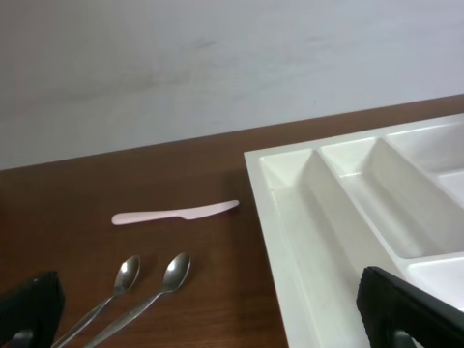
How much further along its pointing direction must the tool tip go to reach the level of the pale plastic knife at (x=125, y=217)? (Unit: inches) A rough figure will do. Roughly 11 in.
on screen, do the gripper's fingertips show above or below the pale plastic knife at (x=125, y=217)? The gripper's fingertips appear below the pale plastic knife at (x=125, y=217) in the shot.
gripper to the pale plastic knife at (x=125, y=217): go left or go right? Left!
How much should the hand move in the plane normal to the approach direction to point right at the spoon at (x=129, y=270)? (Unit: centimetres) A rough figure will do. The gripper should go 9 cm left and 17 cm down.
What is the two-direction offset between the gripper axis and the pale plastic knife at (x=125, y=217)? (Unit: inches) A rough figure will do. You'd move 5 in left and 7 in down.
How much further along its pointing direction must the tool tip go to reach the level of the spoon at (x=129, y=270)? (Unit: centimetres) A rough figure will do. 18 cm ahead.
